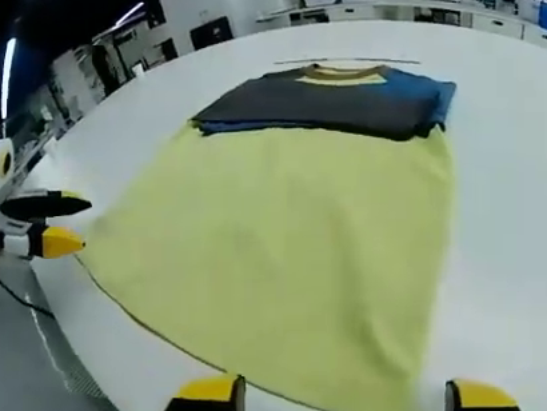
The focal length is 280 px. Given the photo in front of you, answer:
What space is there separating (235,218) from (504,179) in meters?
0.21

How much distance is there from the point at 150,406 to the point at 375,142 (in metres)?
0.27

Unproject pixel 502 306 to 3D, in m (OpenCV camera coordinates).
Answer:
(0.121, 0.051, 0.106)

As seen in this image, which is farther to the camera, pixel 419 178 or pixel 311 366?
pixel 419 178

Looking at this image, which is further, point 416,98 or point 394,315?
point 416,98

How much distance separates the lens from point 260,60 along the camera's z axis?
1.945ft

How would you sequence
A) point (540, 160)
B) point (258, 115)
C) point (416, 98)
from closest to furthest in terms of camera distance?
point (540, 160) → point (416, 98) → point (258, 115)

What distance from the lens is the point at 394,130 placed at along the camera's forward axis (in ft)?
0.76

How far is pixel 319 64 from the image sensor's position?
1.499 feet

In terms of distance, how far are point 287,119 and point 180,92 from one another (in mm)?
443

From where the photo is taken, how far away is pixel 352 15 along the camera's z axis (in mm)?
1881

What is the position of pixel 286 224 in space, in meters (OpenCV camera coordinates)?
(0.009, 0.013, 0.190)

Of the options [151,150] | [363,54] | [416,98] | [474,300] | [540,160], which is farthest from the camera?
[363,54]

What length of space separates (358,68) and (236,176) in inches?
11.58

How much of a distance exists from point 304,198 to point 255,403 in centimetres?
13.9

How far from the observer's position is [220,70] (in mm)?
650

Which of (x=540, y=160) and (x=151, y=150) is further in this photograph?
(x=151, y=150)

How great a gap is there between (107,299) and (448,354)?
0.852 ft

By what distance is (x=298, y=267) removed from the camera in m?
0.16

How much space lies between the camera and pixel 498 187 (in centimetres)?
16.2

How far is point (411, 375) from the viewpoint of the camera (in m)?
0.10

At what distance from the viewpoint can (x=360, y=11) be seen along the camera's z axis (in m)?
1.83

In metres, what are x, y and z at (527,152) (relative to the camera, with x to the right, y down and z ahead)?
(0.225, -0.062, 0.177)
